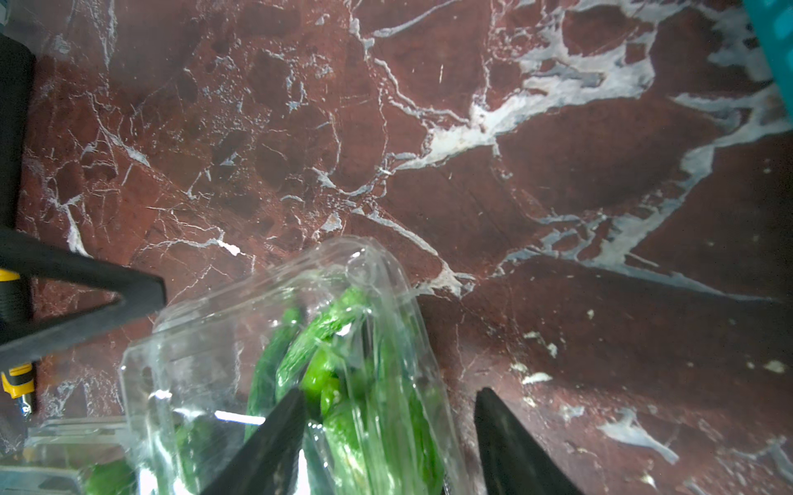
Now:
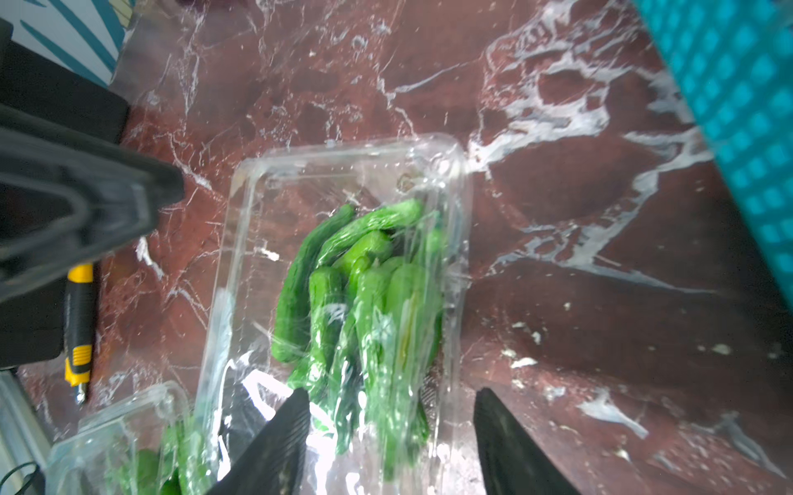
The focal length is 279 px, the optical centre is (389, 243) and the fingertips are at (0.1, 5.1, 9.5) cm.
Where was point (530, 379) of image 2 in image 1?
[544, 397]
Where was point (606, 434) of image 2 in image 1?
[630, 459]
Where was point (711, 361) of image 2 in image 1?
[760, 381]
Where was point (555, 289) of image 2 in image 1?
[577, 293]
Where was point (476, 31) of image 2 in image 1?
out of view
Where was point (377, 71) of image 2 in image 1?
[349, 7]
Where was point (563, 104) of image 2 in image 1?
[595, 55]
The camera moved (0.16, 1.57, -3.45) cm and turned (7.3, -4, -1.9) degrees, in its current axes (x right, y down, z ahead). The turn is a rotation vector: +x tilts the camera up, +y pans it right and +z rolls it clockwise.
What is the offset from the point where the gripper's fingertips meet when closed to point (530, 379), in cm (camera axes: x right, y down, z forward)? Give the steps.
Match in image 1: (544, 397)
Lens distortion: small
With the camera's turn undone = (544, 397) rotated by (-7.3, 4, 1.9) degrees = (579, 462)
Parallax in y = 462 - 379 = 83 px
Pixels from centre = 462 - 243 = 219 px
Depth = (focal length · move down - pixels from centre · move ahead) / parallax = (279 · 1.57 - 219 · (-3.45)) / 83 = (438.03 - (-755.55)) / 83 = 1193.58 / 83 = 14.4 cm
Right of the camera ≈ 7.4 cm
Down from the camera ≈ 6.5 cm
From the fingertips = (right, down, depth) - fingertips = (7.4, 6.5, 14.4) - (0.1, 5.1, 9.5) = (7.3, 1.4, 4.9) cm
Between the fingers? no
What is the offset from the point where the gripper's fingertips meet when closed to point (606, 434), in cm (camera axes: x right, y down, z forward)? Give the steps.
Match in image 1: (630, 459)
Lens distortion: small
With the camera's turn undone = (630, 459) rotated by (-7.3, 4, 1.9) degrees = (691, 552)
Parallax in y = 552 - 434 = 118 px
Pixels from centre = 552 - 243 = 309 px
Depth = (focal length · move down - pixels from centre · move ahead) / parallax = (279 · 1.57 - 309 · (-3.45)) / 118 = (438.03 - (-1066.05)) / 118 = 1504.08 / 118 = 12.7 cm
Right of the camera ≈ 9.9 cm
Down from the camera ≈ 8.1 cm
From the fingertips = (right, down, depth) - fingertips = (9.9, 8.1, 12.7) - (0.1, 5.1, 9.5) = (9.8, 3.0, 3.2) cm
Between the fingers? no
